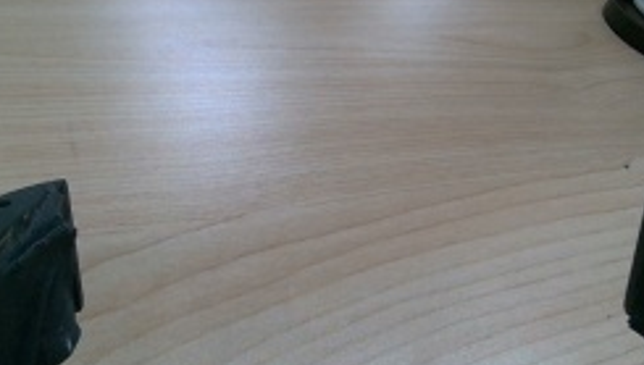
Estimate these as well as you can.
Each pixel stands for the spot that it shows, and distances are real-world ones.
Straight-line distance, point (x=516, y=182) to point (x=482, y=229): 3.3cm.
Straight-line distance, point (x=366, y=193) to point (x=329, y=3): 13.2cm.
Straight-line distance, point (x=508, y=114) to point (x=156, y=358): 17.4cm.
From the camera's viewpoint, the closer of point (x=156, y=358) and point (x=403, y=129) is point (x=156, y=358).
Of the two, point (x=329, y=3) and point (x=482, y=229), the farther is point (x=329, y=3).
The depth at point (x=366, y=193) is 18.1cm.
Comparing point (x=508, y=114) with point (x=516, y=182), the nearer to the camera is point (x=516, y=182).
